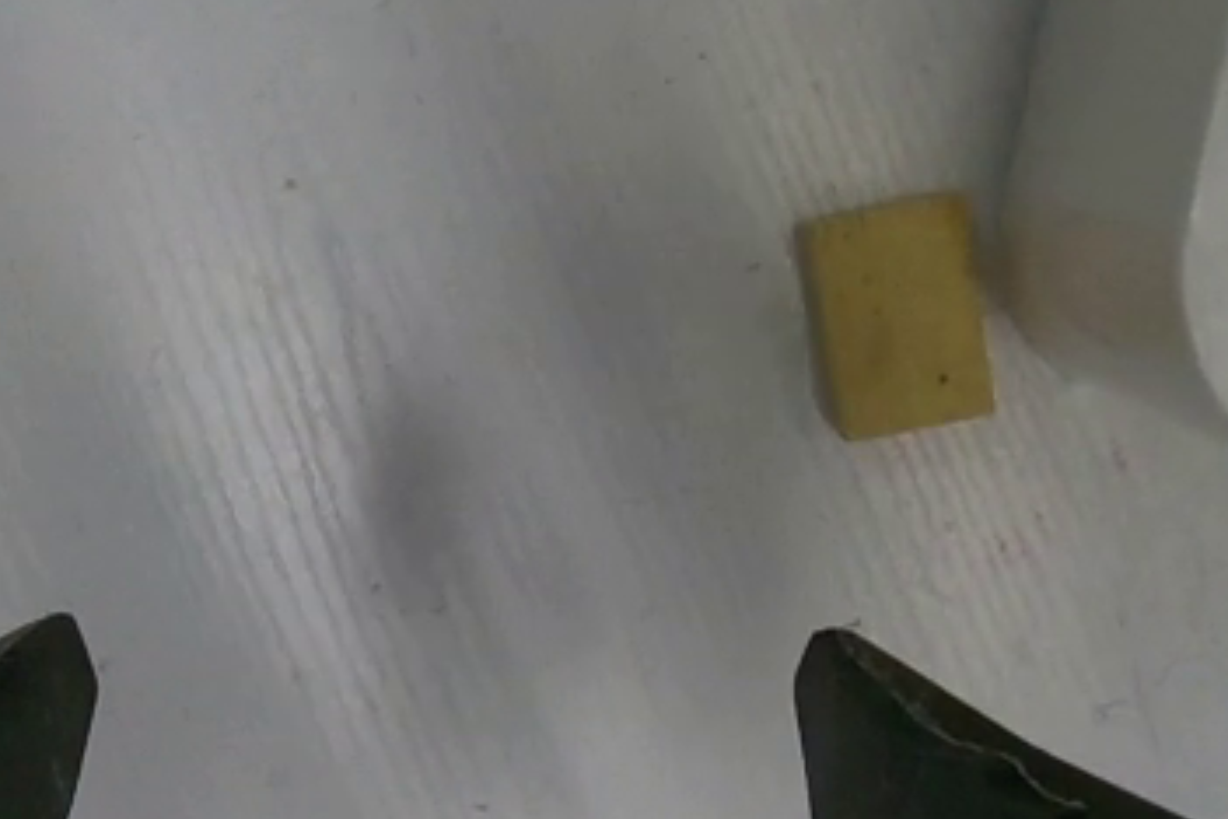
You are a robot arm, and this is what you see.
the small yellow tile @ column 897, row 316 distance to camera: 19 cm
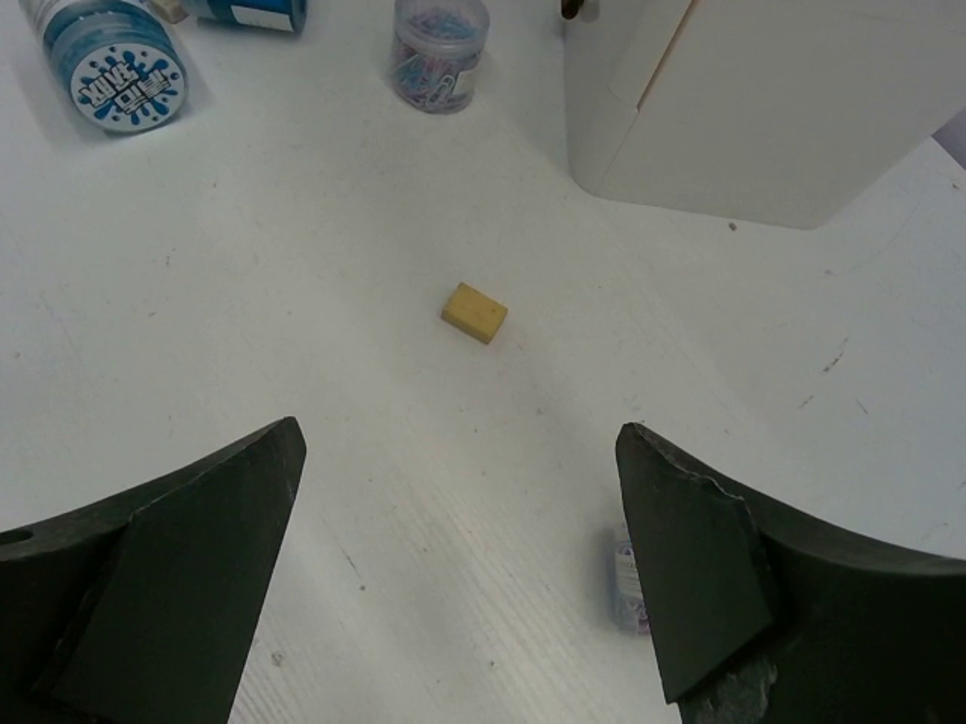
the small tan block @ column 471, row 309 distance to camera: 34 cm
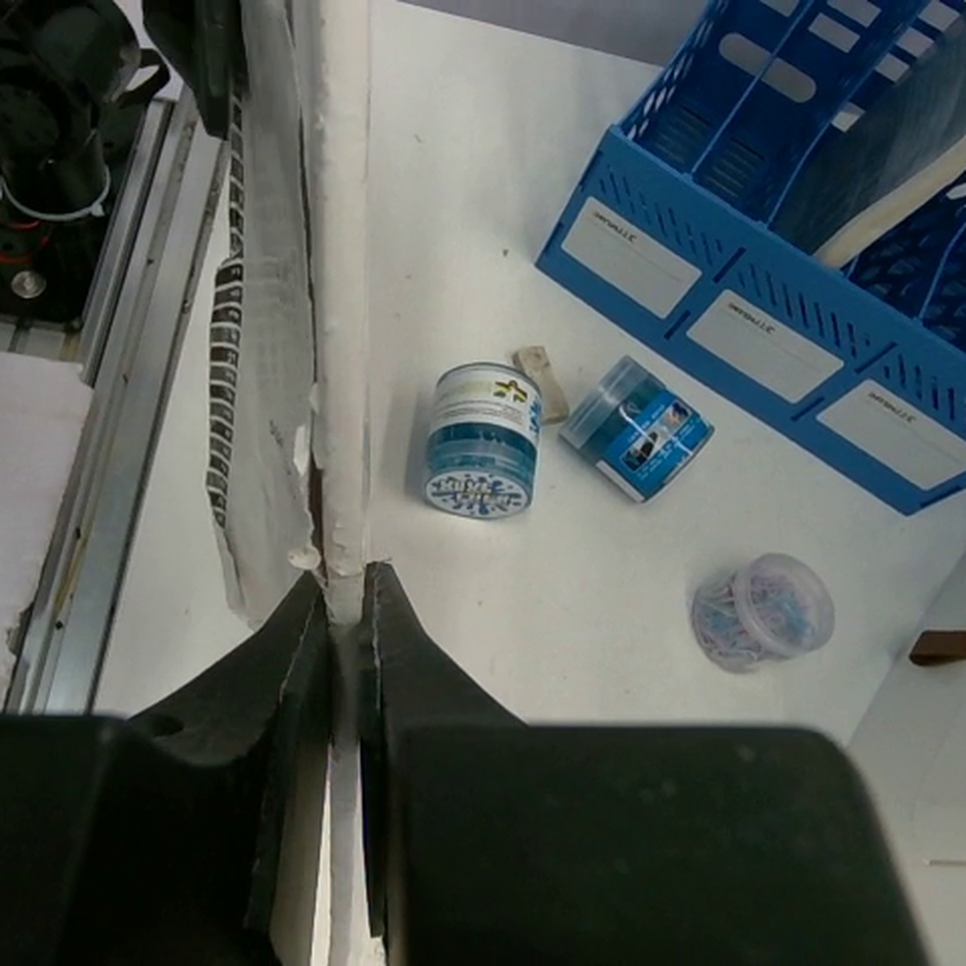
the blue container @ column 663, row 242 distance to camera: 49 cm
